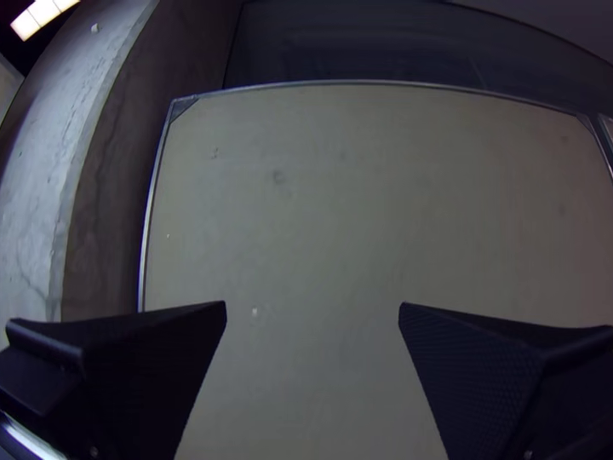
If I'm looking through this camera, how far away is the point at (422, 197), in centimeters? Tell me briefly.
The camera sees the point at (422, 197) at a depth of 62.5cm.
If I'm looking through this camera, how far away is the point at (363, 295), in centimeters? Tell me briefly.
The camera sees the point at (363, 295) at a depth of 57.5cm.
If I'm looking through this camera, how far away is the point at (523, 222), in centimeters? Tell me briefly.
The camera sees the point at (523, 222) at a depth of 59.1cm.
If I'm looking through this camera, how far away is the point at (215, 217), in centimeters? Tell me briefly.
The camera sees the point at (215, 217) at a depth of 63.9cm.
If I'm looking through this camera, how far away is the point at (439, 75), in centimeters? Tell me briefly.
The camera sees the point at (439, 75) at a depth of 125.4cm.
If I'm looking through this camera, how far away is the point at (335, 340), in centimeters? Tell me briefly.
The camera sees the point at (335, 340) at a depth of 55.4cm.
